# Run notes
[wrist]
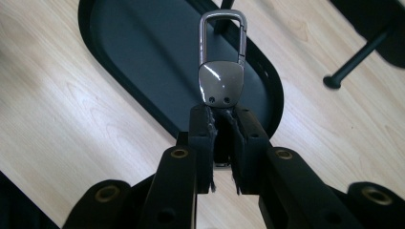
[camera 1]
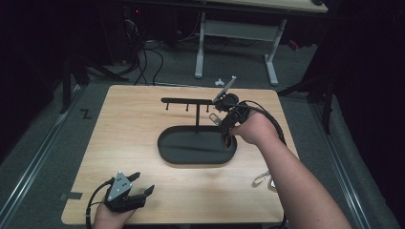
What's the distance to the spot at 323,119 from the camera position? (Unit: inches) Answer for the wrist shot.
The z-distance from the camera to the spot at 323,119 is 11.7 inches.
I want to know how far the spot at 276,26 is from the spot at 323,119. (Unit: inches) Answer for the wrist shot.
The straight-line distance between the spot at 276,26 and the spot at 323,119 is 5.9 inches.
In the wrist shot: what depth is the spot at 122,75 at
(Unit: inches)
The spot at 122,75 is at a depth of 11.0 inches.
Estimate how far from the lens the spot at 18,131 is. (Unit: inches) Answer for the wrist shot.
The photo places the spot at 18,131 at a depth of 10.7 inches.
